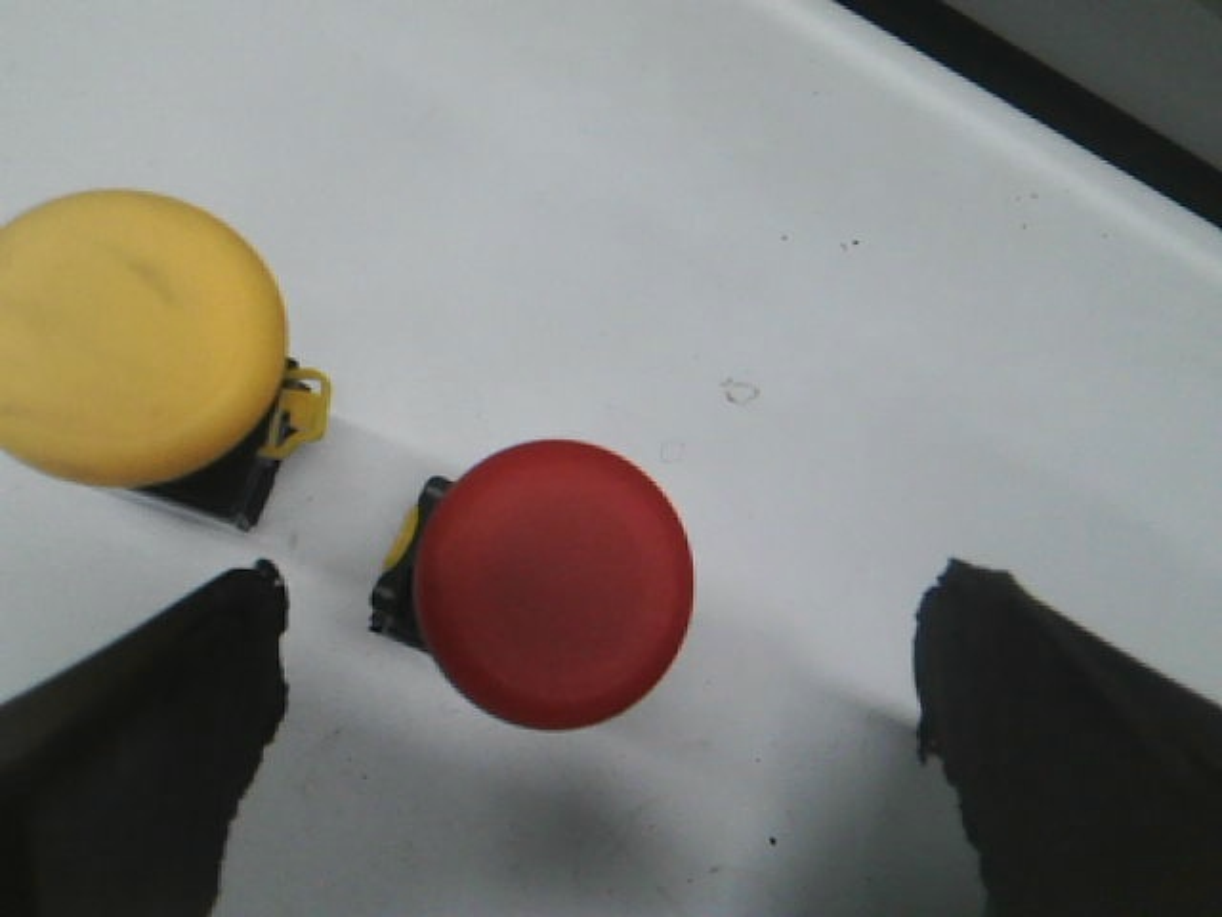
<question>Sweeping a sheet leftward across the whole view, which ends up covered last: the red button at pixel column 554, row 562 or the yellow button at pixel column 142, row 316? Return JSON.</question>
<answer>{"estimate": "the yellow button"}</answer>
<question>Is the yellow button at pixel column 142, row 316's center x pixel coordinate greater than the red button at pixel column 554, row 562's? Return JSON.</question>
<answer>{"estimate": "no"}</answer>
